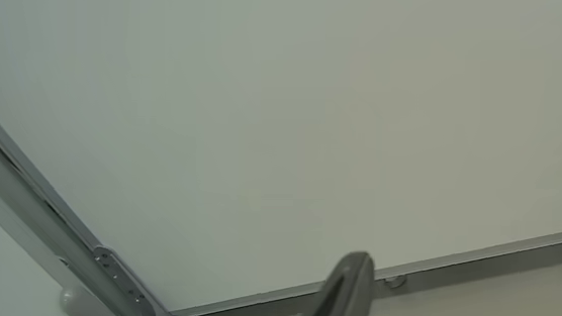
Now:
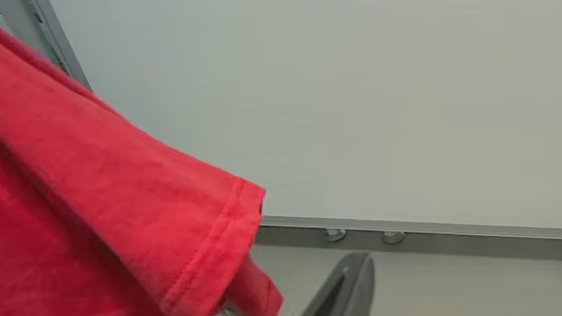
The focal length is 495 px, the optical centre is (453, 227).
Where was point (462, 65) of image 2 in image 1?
[413, 106]
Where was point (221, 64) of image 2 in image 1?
[190, 162]
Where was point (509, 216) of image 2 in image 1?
[499, 234]
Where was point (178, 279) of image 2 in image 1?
moved
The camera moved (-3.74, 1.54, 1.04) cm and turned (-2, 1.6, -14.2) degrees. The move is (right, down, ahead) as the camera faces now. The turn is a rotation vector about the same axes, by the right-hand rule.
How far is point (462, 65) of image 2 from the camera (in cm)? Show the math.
Match in image 1: (413, 106)
Lens distortion: small
Without the rotation = (413, 106) rotated by (2, -1.6, 14.2) degrees = (432, 80)
Parallax in x = 432 − 462 = -30 px
Pixels from centre = 432 − 453 = -21 px
Depth = (focal length × move right − pixels from centre × move ahead) ÷ parallax = (495 × (-3.74) − (-21) × 1.04) ÷ (-30) = (-1851.3 − (-21.84)) ÷ (-30) = -1829.46 ÷ (-30) = 61.0 cm
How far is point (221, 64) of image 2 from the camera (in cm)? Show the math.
Match in image 1: (190, 162)
Lens distortion: small
Without the rotation = (190, 162) rotated by (2, -1.6, 14.2) degrees = (197, 78)
Parallax in x = 197 − 221 = -24 px
Pixels from centre = 197 − 453 = -256 px
Depth = (focal length × move right − pixels from centre × move ahead) ÷ parallax = (495 × (-3.74) − (-256) × 1.04) ÷ (-24) = (-1851.3 − (-266.24)) ÷ (-24) = -1585.06 ÷ (-24) = 66.0 cm
